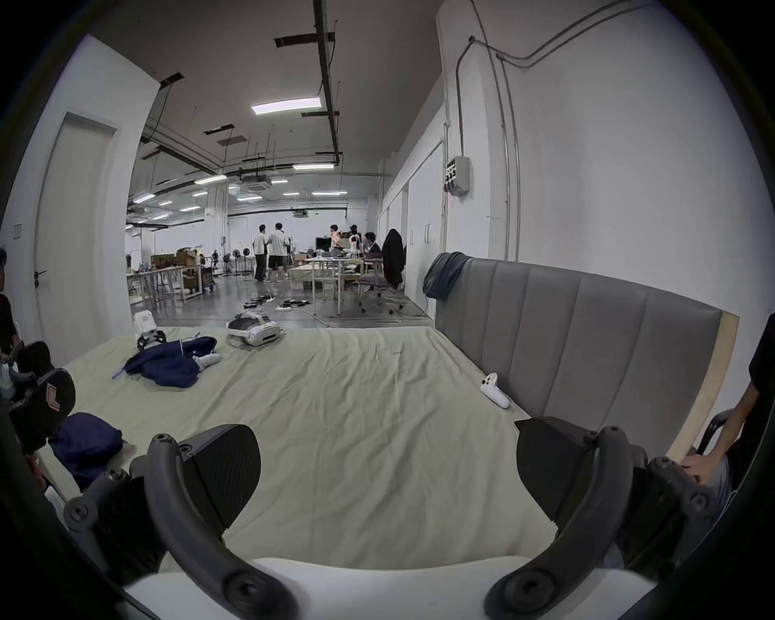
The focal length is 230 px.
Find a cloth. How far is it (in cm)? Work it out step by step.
Position in the image: (445, 270)
Endpoints: (430, 297), (454, 252)
Size in pixels = √((454 - 430)² + (297 - 252)²) = 51 px
Physical size ≈ 23.0 cm
Depth = focal length · physical size / size in pixels = 230 · 23.0 / 51 = 103.7 cm
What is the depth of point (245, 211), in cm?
539.3
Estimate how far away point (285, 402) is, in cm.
53.8
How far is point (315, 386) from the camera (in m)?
0.624
